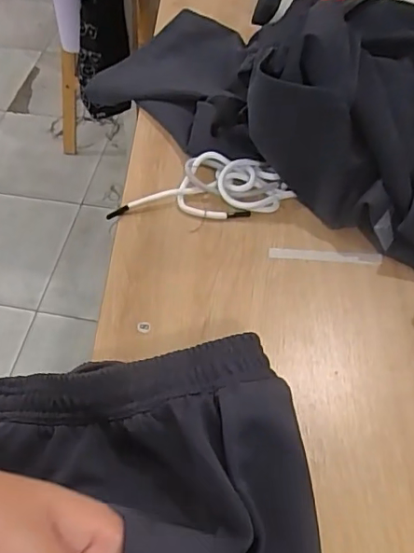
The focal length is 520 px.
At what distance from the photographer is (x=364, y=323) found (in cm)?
44.4

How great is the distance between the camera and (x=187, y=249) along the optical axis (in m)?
0.49

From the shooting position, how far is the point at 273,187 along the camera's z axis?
52.9cm

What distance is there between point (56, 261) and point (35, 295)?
0.494 feet

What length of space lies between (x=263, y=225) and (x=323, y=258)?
0.209 ft

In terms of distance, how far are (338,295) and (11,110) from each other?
70.32 inches

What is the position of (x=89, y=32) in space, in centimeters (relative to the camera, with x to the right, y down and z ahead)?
(-26.3, -52.9, 116.9)

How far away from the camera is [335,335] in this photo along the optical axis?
0.44 meters

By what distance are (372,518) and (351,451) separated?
0.04 m

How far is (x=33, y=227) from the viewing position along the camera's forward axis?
1.56m

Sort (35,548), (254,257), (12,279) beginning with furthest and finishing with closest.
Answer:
1. (12,279)
2. (254,257)
3. (35,548)

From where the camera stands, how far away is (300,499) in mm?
317

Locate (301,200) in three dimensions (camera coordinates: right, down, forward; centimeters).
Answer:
(8.9, -7.1, 53.1)

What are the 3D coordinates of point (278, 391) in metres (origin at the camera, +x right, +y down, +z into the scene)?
(0.045, 0.075, 0.339)

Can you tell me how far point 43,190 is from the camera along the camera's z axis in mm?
1621

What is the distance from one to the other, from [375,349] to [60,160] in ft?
4.84

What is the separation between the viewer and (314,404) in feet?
1.31

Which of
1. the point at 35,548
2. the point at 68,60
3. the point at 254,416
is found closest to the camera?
the point at 35,548

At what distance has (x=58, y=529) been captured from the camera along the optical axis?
7.75 inches

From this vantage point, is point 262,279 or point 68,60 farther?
point 68,60

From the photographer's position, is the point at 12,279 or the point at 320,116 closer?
the point at 320,116

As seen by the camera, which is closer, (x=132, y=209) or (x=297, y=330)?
(x=297, y=330)

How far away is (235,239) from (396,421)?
207 mm
